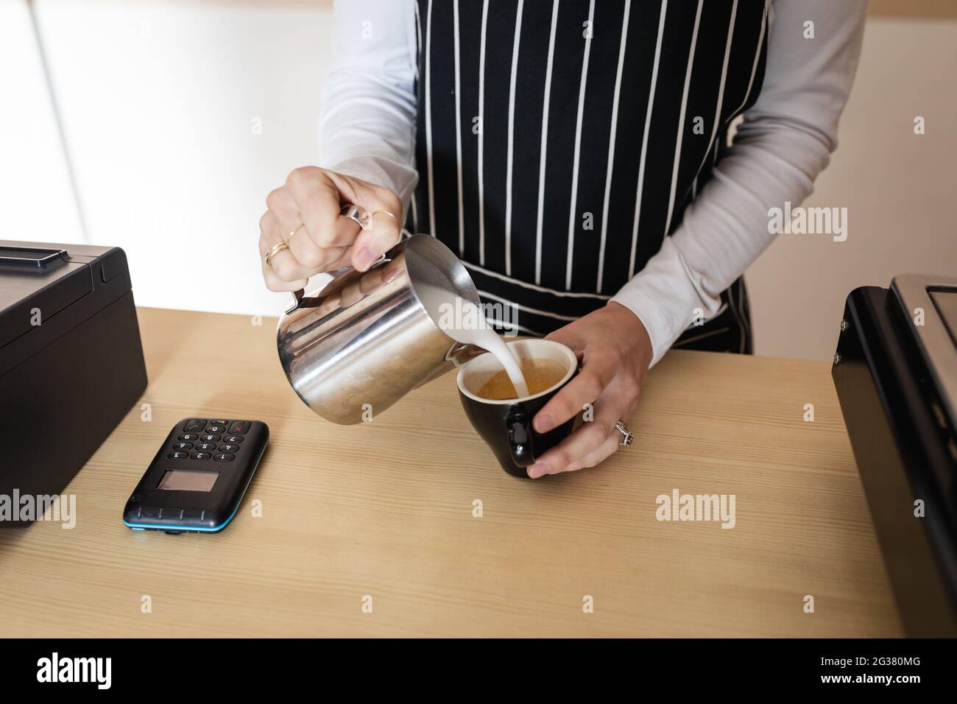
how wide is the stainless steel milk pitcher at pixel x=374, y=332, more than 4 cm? Yes
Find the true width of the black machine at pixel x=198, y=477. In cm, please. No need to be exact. 6 cm
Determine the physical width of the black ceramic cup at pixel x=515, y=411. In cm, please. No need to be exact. 8 cm
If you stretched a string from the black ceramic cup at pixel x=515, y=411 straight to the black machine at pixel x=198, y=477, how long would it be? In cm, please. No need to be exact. 20 cm
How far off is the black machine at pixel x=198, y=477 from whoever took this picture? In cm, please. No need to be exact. 65 cm
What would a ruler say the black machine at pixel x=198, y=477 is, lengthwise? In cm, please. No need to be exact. 10 cm
